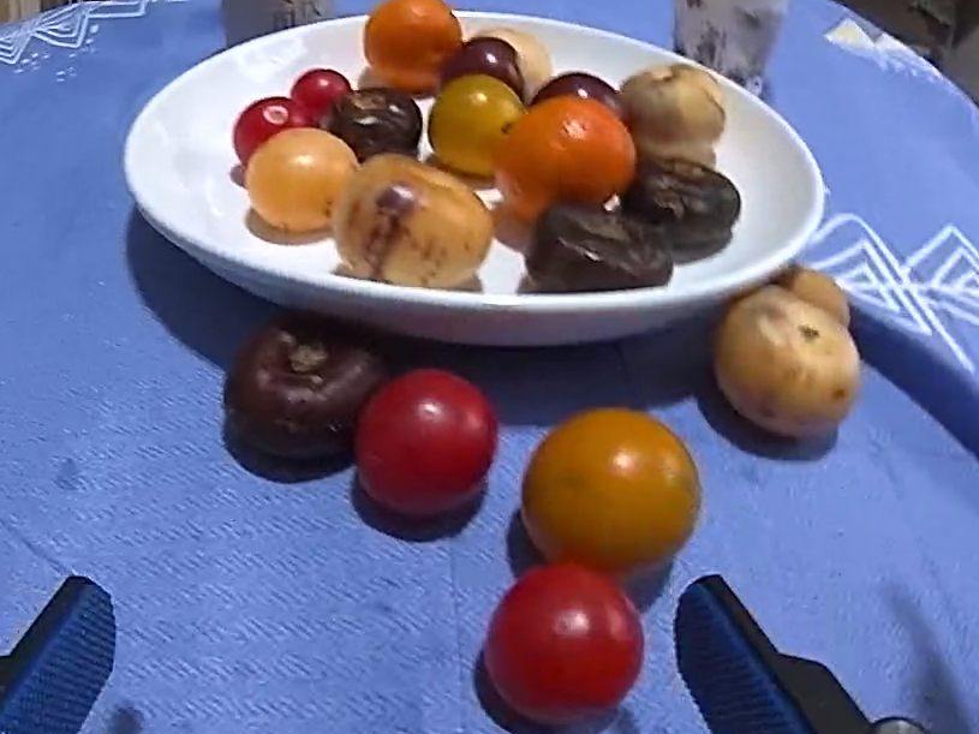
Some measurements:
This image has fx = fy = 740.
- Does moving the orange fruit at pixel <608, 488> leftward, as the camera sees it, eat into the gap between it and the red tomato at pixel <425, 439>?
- Yes.
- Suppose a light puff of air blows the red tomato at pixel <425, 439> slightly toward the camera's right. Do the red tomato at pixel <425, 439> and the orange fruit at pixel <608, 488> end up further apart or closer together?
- Closer together.
